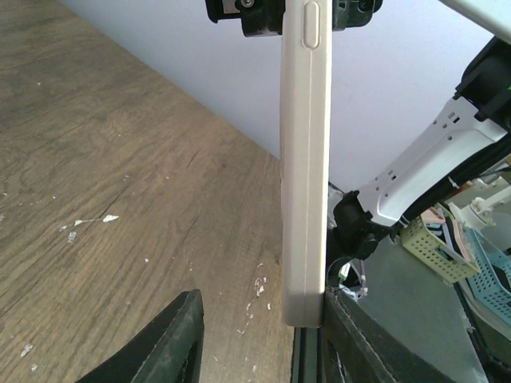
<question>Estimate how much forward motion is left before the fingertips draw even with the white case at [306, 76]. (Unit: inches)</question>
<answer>0.6 inches</answer>
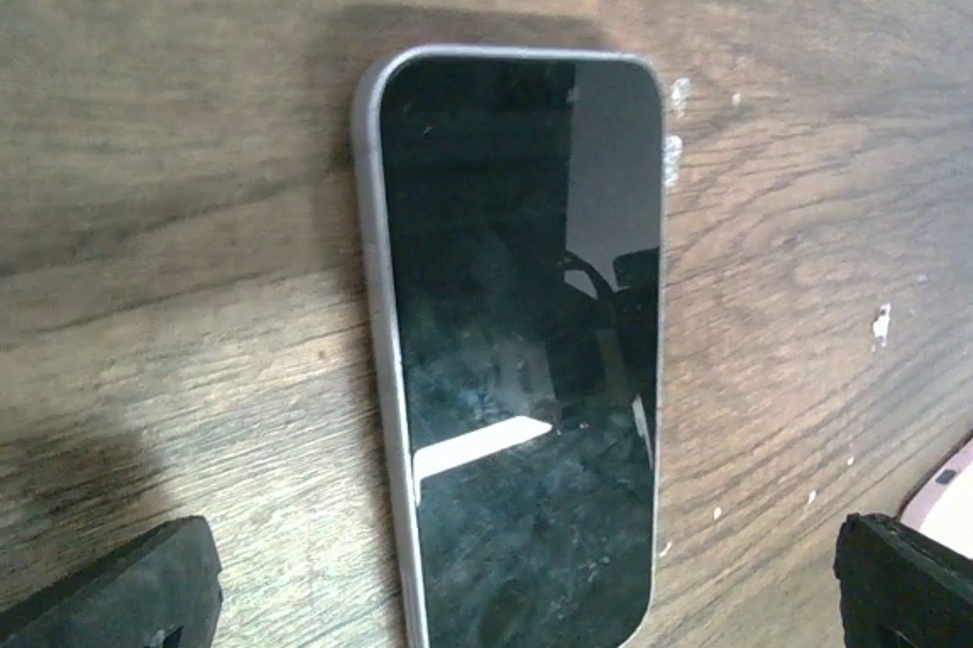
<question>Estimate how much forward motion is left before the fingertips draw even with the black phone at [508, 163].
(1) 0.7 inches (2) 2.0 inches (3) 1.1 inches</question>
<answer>(2)</answer>
